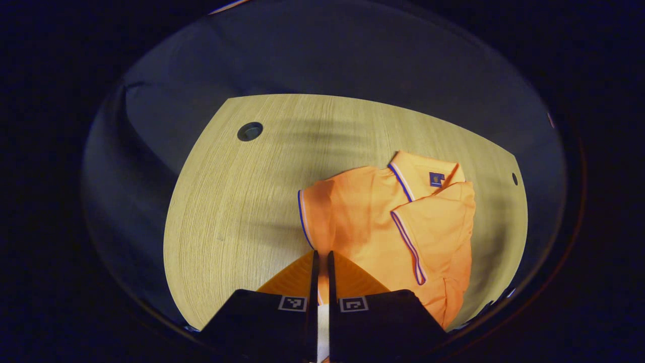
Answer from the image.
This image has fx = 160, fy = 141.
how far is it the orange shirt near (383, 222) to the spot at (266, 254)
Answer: ~7.1 inches
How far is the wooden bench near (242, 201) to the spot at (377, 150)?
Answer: ~10.1 inches
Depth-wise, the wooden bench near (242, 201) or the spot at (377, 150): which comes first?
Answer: the wooden bench near (242, 201)
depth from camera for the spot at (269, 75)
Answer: ~10.6 inches
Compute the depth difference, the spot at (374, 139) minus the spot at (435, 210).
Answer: ~2.7 inches
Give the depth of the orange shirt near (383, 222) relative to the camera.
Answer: ~8.6 inches
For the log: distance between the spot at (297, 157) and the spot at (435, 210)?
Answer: ~10.2 inches
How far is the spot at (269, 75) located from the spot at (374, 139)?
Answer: ~11.2 inches
